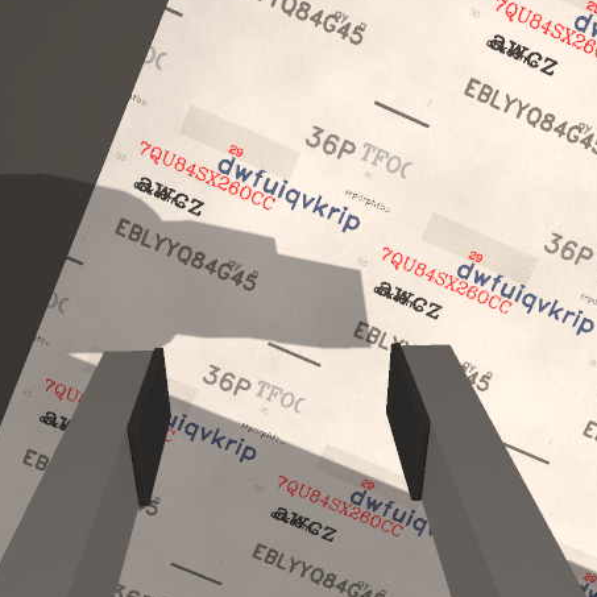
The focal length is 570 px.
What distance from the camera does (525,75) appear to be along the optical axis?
165mm

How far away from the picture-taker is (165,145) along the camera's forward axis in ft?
0.541

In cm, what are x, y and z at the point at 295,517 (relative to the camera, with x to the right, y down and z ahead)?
(-0.1, 6.9, 18.3)

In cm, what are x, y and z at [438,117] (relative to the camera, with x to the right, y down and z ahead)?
(4.1, -5.3, 16.6)

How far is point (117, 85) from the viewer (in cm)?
16.2

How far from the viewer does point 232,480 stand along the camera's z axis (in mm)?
181

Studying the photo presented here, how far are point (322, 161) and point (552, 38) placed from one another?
75 millimetres

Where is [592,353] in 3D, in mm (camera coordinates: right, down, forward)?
(89, 17, 178)

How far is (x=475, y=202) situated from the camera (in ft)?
0.559

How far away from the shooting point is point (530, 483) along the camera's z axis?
0.184 meters

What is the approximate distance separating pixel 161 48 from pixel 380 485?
147 mm

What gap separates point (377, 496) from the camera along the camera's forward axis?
183 mm

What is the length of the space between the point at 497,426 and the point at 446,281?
48mm

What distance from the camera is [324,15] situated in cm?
16.1

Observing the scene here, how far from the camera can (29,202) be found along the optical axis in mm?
166

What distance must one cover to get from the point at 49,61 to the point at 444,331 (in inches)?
5.56

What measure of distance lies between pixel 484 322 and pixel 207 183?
93mm
